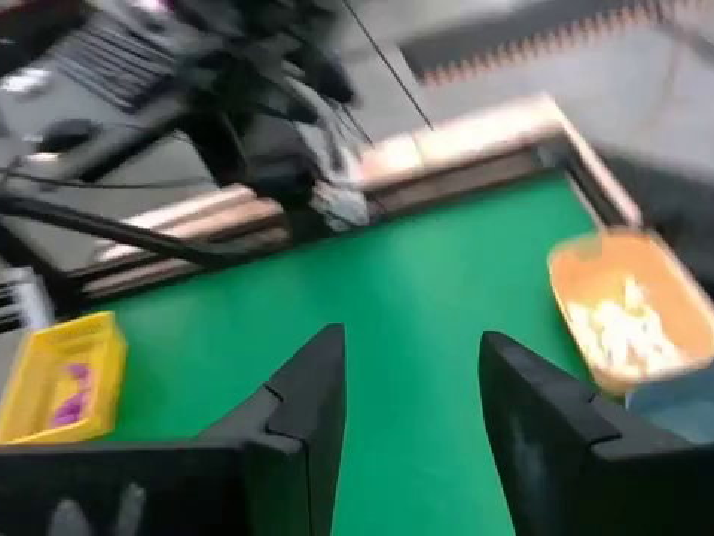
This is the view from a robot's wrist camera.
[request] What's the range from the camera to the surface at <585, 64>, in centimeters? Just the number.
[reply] 217.7
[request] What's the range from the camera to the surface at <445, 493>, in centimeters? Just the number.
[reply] 42.9
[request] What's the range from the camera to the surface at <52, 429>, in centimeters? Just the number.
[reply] 55.6
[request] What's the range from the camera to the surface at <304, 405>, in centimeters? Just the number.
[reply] 7.1
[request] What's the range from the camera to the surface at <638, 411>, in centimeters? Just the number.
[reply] 40.6
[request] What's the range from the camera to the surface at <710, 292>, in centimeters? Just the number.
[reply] 79.6
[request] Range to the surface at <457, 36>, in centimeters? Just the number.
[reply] 259.4
